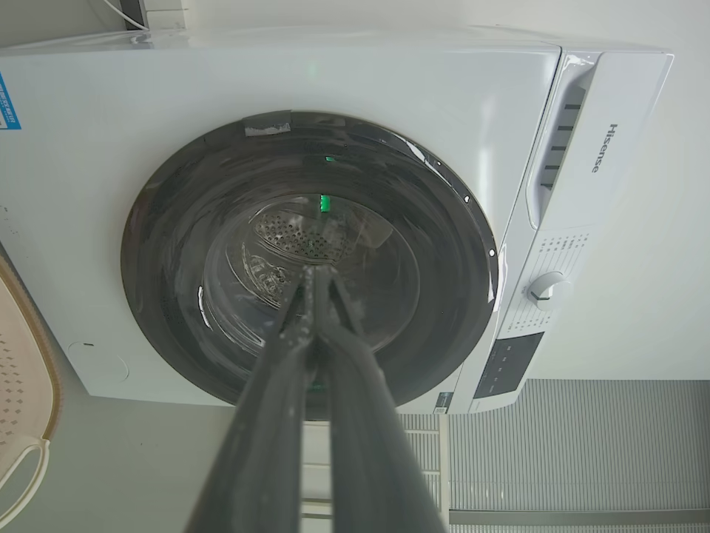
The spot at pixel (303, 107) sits 38 centimetres from the camera.
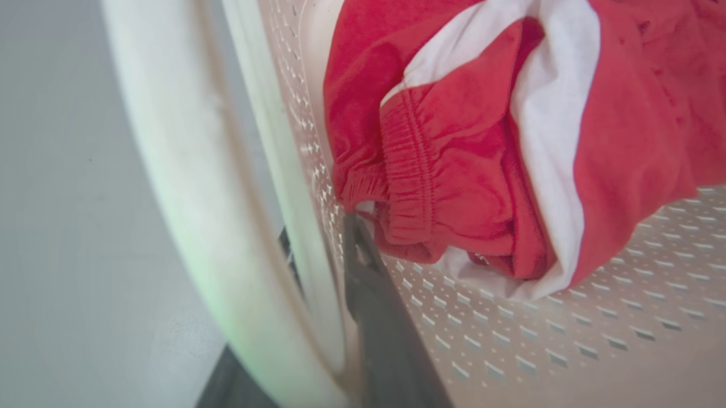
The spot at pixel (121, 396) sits 29 centimetres from the camera.
